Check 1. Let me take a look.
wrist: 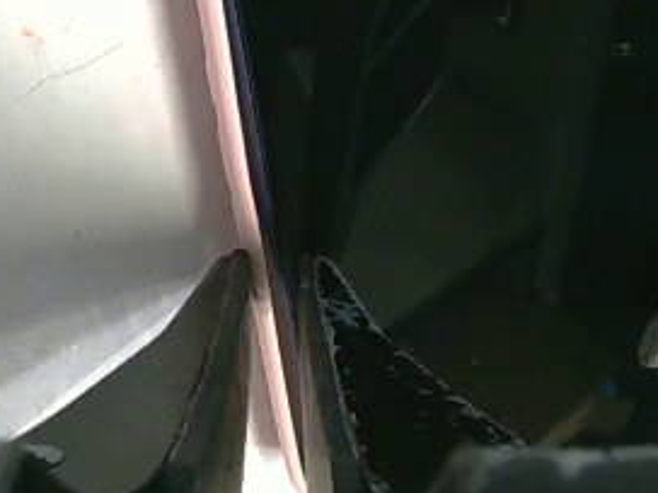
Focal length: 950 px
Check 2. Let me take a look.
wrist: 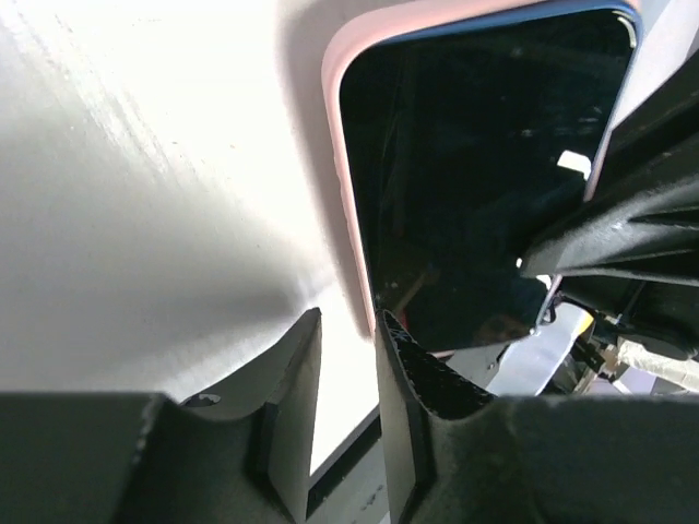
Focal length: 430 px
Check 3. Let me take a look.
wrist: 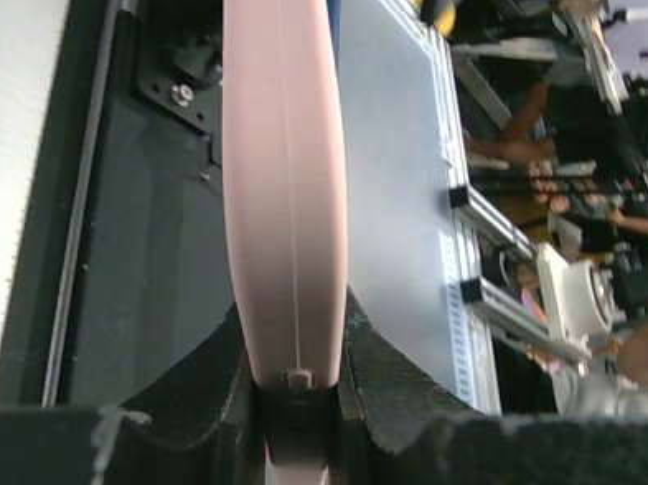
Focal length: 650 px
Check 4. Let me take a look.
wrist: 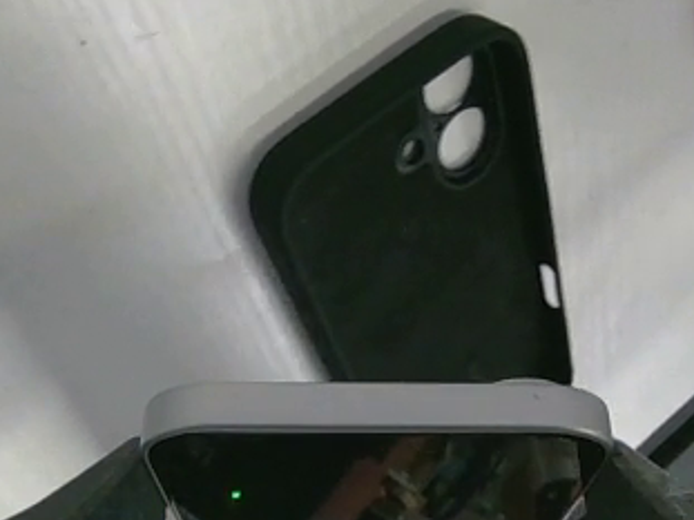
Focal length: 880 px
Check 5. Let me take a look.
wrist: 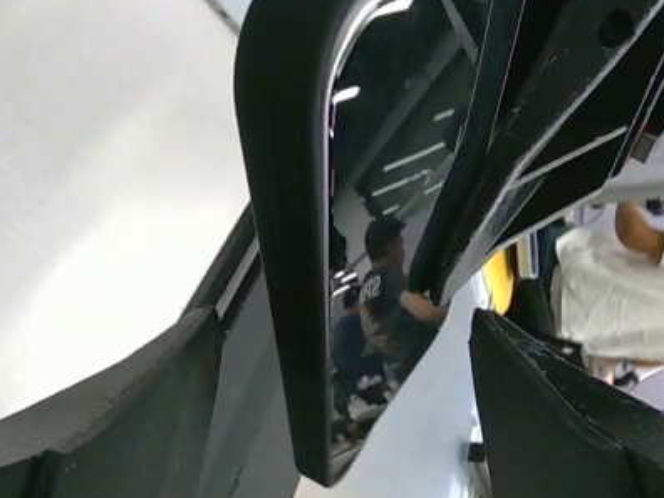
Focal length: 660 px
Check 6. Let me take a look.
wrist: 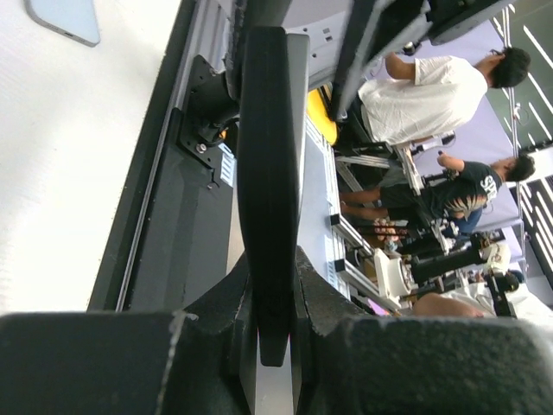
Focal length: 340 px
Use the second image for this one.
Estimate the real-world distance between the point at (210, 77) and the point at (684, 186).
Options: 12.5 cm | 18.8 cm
12.5 cm
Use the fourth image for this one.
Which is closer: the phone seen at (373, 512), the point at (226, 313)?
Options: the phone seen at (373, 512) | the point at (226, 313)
the phone seen at (373, 512)
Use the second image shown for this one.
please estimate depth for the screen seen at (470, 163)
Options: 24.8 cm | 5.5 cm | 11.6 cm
11.6 cm
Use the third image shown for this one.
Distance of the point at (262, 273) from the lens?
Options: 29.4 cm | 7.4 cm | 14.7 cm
7.4 cm
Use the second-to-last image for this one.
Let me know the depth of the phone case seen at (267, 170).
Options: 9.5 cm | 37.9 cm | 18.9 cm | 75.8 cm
9.5 cm
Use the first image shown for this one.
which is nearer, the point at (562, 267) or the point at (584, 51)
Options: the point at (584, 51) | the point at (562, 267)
the point at (584, 51)
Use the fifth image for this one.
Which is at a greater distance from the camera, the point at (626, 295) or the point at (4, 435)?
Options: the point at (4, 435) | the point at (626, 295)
the point at (626, 295)
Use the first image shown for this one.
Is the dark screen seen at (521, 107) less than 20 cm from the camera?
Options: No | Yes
Yes
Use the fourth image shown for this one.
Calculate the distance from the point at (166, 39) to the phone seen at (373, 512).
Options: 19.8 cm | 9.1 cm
9.1 cm
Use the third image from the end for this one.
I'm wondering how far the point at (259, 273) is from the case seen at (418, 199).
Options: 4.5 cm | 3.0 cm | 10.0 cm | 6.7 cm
4.5 cm
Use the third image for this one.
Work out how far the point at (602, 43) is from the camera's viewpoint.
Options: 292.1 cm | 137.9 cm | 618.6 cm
292.1 cm
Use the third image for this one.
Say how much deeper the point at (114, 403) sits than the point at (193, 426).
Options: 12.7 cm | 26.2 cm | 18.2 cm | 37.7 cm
26.2 cm
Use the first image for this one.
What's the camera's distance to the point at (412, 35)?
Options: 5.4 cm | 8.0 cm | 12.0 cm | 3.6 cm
12.0 cm
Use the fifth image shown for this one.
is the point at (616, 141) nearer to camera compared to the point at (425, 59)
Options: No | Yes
No
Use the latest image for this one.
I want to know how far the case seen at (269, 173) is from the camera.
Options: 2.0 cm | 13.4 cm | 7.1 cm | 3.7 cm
7.1 cm
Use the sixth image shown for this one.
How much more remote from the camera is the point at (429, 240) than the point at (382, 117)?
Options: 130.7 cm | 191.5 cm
130.7 cm
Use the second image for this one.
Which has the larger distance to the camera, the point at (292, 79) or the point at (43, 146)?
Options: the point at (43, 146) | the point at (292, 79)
the point at (292, 79)
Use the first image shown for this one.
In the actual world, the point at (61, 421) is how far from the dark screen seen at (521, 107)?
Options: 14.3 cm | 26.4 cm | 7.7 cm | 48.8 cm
7.7 cm
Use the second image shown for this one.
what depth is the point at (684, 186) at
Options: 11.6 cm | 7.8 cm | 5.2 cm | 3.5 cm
11.6 cm
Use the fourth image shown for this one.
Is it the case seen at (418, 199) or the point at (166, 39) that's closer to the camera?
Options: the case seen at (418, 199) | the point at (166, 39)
the point at (166, 39)
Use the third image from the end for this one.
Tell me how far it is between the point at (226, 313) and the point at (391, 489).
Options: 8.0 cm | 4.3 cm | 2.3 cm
8.0 cm
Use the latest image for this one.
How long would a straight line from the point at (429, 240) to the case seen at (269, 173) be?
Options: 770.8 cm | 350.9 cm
350.9 cm
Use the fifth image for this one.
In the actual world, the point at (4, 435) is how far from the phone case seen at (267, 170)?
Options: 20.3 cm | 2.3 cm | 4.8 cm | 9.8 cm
4.8 cm
